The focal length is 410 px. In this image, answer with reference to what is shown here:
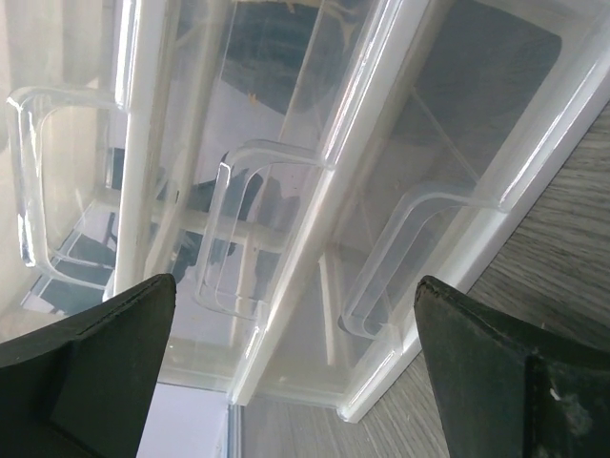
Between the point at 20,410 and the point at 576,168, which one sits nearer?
the point at 20,410

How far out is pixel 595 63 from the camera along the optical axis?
0.13m

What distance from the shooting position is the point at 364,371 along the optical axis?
8.27 inches

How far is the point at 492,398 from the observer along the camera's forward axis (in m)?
0.09

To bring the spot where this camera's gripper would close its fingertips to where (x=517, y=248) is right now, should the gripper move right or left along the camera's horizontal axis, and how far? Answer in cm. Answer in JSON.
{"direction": "right", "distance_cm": 8.1}

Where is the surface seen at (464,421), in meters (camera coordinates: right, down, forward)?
(0.041, 0.050, 0.105)

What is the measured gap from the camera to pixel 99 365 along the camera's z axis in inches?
3.70

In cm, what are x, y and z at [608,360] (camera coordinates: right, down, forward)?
(5.4, 2.3, 7.2)

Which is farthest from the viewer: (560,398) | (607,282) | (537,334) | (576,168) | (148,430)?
(148,430)

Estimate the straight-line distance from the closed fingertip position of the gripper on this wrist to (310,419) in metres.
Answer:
0.21

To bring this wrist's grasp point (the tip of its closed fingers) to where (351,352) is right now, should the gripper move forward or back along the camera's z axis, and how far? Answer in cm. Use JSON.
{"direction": "forward", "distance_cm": 5.1}

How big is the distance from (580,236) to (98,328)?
0.14 m

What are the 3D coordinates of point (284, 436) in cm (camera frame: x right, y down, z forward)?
(-1.9, 18.9, 37.2)

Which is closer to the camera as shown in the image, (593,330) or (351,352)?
(593,330)

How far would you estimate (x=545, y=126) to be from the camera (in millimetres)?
140

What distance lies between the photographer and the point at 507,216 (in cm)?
15.0

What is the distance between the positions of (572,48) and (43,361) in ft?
0.55

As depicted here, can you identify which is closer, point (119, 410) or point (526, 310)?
point (119, 410)

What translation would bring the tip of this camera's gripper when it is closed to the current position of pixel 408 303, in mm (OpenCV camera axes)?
(50, 13, 32)

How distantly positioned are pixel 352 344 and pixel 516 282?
0.08 metres

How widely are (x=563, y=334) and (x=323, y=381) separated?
0.12 metres

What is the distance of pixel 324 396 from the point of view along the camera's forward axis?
0.717 ft

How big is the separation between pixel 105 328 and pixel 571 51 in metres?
0.16

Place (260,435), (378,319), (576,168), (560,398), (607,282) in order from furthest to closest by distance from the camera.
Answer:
(260,435) > (378,319) > (576,168) > (607,282) > (560,398)

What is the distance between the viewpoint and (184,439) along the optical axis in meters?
0.76

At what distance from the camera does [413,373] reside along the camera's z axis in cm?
19.3

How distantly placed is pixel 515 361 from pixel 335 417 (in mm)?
211
